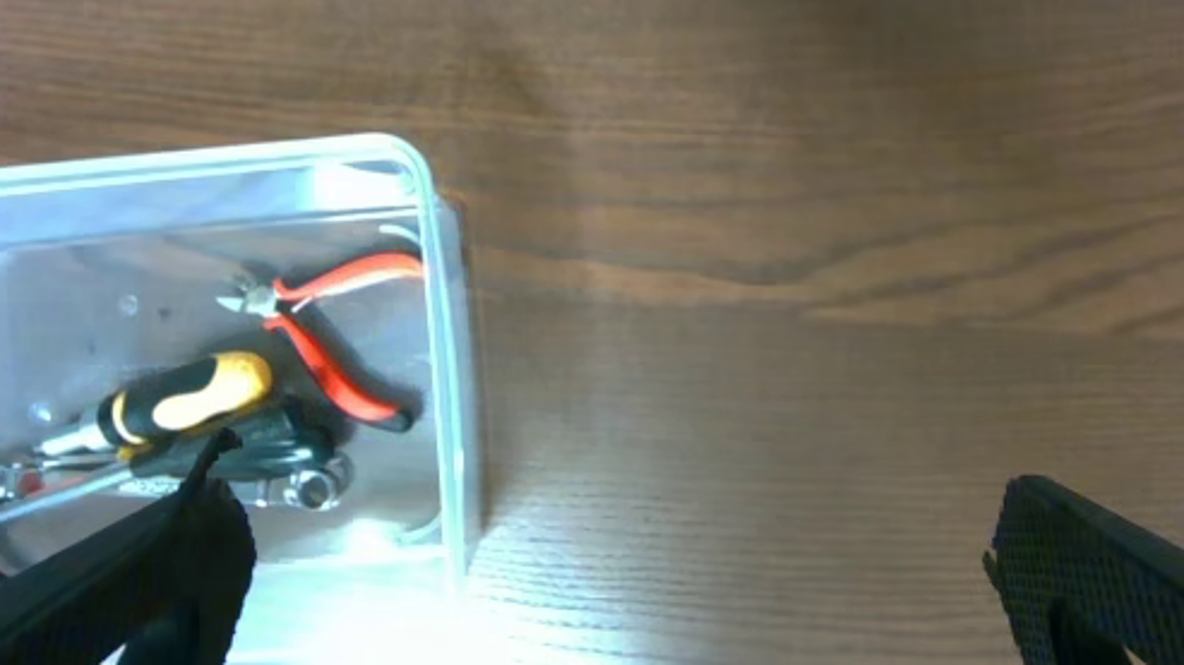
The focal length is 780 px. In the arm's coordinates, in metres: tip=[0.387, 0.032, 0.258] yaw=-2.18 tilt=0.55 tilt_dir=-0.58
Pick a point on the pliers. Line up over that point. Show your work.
Pliers: pixel (272, 298)
Spot straight below the gripper: (628, 403)
Error right in the picture: about -0.167 m
Error up in the picture: about 0.047 m
Picture right, in the arm's axes = (cos(yaw), sin(yaw)) = (cos(-2.18), sin(-2.18)) = (-0.572, -0.820)
Picture up, in the arm's axes = (-sin(yaw), cos(yaw)) = (0.820, -0.572)
Move = error right * picture right + error up * picture up = -0.167 * (-0.572, -0.820) + 0.047 * (0.820, -0.572) = (0.134, 0.110) m
Target = tip + move = (0.387, 0.032) + (0.134, 0.110) = (0.521, 0.142) m
Distance to move = sqrt(0.134^2 + 0.110^2) = 0.173 m
Lined up before the move (within 0.02 m)? 0.173 >= 0.02, so no
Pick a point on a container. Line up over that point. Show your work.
Container: pixel (49, 270)
Spot straight below the gripper: (628, 403)
Error right in the picture: about -0.279 m
Error up in the picture: about 0.061 m
Picture right, in the arm's axes = (cos(yaw), sin(yaw)) = (cos(-2.18), sin(-2.18)) = (-0.572, -0.820)
Picture up, in the arm's axes = (-sin(yaw), cos(yaw)) = (0.820, -0.572)
Move = error right * picture right + error up * picture up = -0.279 * (-0.572, -0.820) + 0.061 * (0.820, -0.572) = (0.210, 0.194) m
Target = tip + move = (0.387, 0.032) + (0.210, 0.194) = (0.597, 0.226) m
Distance to move = sqrt(0.210^2 + 0.194^2) = 0.286 m
Lined up before the move (within 0.02 m)? 0.286 >= 0.02, so no
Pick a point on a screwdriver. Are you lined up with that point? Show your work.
Screwdriver: pixel (176, 399)
Spot straight below the gripper: (628, 403)
Error right in the picture: about -0.187 m
Error up in the picture: about 0.002 m
Picture right, in the arm's axes = (cos(yaw), sin(yaw)) = (cos(-2.18), sin(-2.18)) = (-0.572, -0.820)
Picture up, in the arm's axes = (-sin(yaw), cos(yaw)) = (0.820, -0.572)
Move = error right * picture right + error up * picture up = -0.187 * (-0.572, -0.820) + 0.002 * (0.820, -0.572) = (0.109, 0.152) m
Target = tip + move = (0.387, 0.032) + (0.109, 0.152) = (0.496, 0.184) m
Distance to move = sqrt(0.109^2 + 0.152^2) = 0.187 m
Lined up (within 0.02 m)? 0.187 >= 0.02, so no
